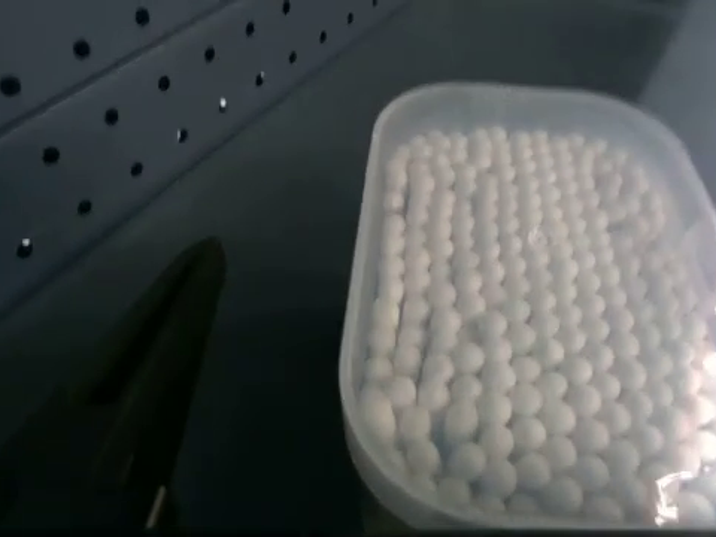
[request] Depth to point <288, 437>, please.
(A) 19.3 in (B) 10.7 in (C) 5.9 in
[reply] C
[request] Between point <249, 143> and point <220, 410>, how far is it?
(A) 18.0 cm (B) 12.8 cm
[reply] B
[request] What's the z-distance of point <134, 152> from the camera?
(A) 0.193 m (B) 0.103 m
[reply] A
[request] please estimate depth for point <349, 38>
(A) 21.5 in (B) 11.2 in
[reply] B
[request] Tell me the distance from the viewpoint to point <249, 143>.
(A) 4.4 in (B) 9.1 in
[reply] B
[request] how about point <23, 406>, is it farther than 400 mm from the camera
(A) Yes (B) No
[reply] B
